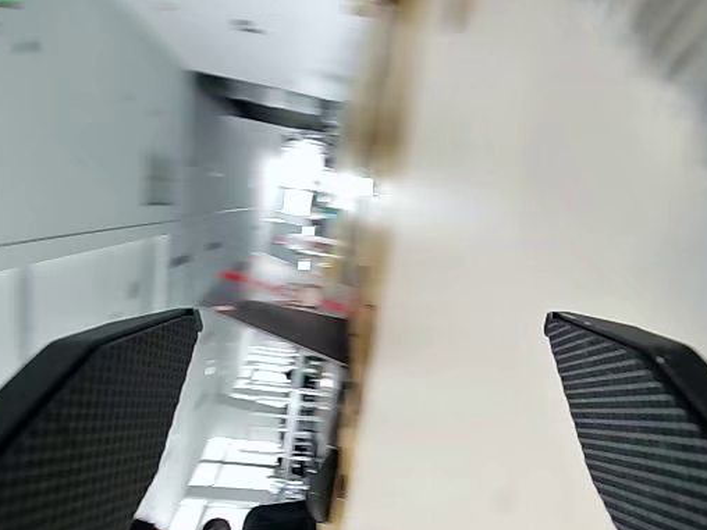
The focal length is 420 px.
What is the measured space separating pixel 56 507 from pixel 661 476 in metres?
0.086

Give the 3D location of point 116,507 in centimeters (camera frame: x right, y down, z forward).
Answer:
(-3.9, 4.0, 6.9)

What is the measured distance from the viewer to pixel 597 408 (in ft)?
0.240

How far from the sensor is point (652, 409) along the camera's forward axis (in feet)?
0.193

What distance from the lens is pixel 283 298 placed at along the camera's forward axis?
0.690m

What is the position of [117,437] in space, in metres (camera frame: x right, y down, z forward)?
(-0.039, 0.029, 0.070)

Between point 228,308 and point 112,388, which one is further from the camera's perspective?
point 228,308

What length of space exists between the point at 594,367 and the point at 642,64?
91 mm

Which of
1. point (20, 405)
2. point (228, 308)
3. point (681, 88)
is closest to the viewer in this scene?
point (20, 405)

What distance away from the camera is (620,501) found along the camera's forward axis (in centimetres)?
6.7

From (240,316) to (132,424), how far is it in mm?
587

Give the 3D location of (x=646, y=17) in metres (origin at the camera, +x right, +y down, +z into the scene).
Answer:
(0.079, -0.067, 0.114)

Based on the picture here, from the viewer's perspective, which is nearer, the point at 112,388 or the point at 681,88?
the point at 112,388

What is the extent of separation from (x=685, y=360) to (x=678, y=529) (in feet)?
0.078

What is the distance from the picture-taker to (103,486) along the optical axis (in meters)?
0.066

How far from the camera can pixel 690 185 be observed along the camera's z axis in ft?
0.318

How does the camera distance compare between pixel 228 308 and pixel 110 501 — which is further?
pixel 228 308

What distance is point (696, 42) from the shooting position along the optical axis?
0.318 feet

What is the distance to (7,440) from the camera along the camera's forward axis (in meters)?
0.052

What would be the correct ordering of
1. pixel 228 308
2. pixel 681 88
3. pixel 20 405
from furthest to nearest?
pixel 228 308, pixel 681 88, pixel 20 405

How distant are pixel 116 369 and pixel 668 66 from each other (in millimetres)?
140

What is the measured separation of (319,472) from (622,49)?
0.624m

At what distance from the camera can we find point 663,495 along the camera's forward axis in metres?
0.057
